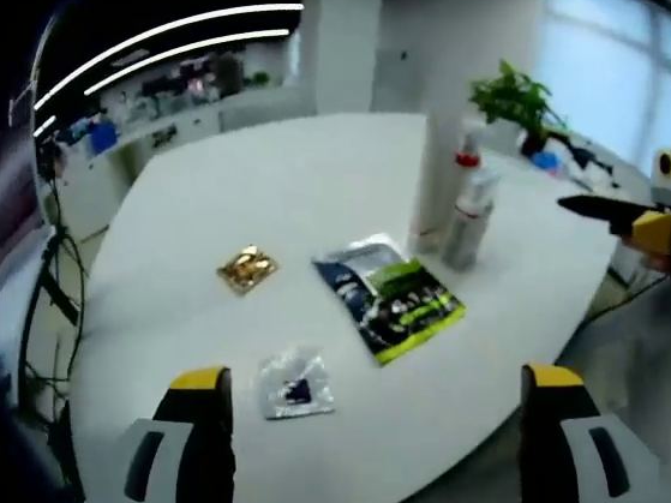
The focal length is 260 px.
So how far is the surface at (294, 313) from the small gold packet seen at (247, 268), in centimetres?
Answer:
10
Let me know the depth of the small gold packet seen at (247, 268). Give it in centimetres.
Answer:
31
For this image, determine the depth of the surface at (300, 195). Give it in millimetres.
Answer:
450
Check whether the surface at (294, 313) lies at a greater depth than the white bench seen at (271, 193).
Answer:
No.
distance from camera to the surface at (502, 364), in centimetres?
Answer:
19
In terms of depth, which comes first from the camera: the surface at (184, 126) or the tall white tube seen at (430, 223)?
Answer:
tall white tube seen at (430, 223)
